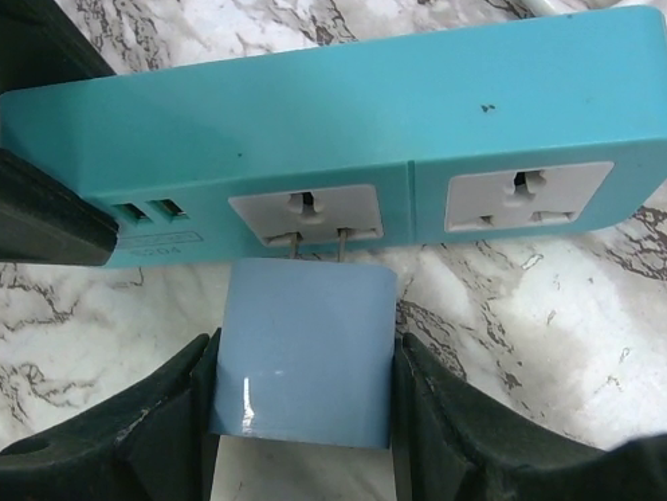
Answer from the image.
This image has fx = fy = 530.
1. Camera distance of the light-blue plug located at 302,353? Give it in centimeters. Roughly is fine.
12 cm.
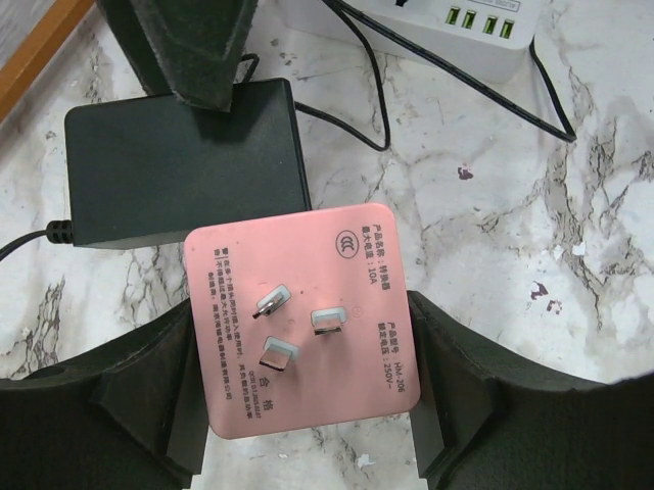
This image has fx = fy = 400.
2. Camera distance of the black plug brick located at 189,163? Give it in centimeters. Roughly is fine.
12 cm.
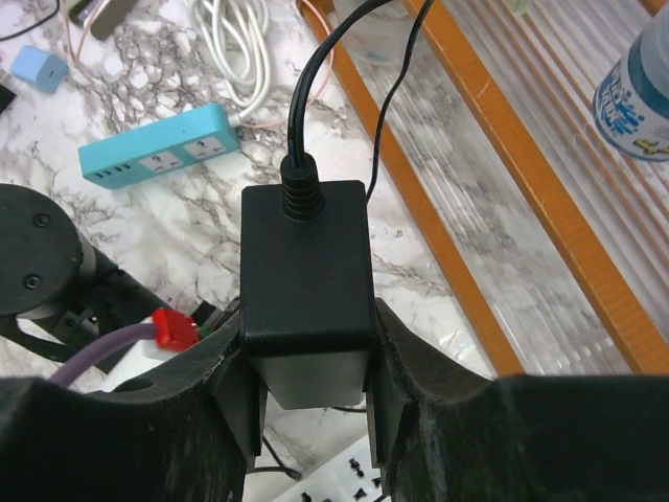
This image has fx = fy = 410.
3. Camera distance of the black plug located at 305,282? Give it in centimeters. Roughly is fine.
9 cm.
